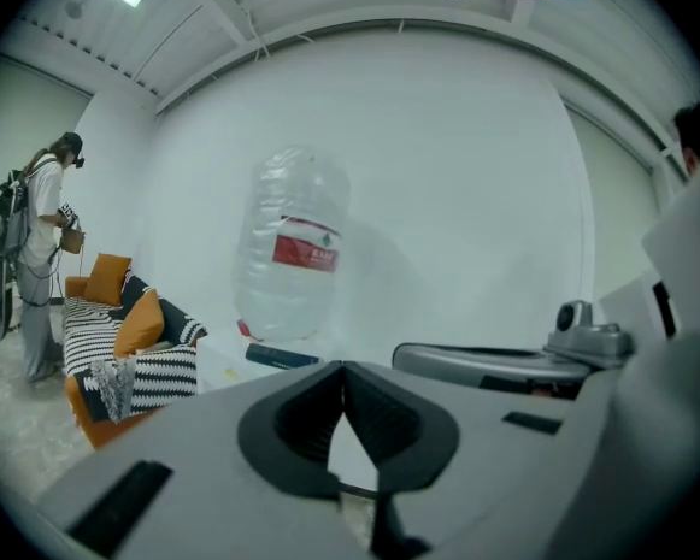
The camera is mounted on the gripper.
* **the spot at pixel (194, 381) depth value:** 615 mm
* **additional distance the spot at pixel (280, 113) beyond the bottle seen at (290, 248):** 368 mm
